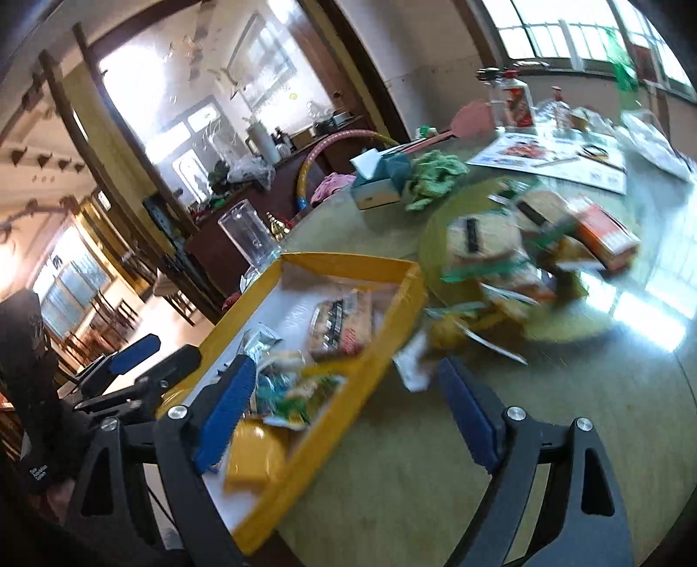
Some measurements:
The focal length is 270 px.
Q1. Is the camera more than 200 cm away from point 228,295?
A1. No.

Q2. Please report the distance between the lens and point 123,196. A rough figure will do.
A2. It's about 93 cm away.

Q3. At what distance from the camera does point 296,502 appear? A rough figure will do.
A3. It's 18 cm away.

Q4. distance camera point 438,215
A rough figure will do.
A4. The depth is 37 cm.

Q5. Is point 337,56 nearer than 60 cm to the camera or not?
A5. No.

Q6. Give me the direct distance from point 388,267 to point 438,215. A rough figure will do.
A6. Somewhere around 16 cm.

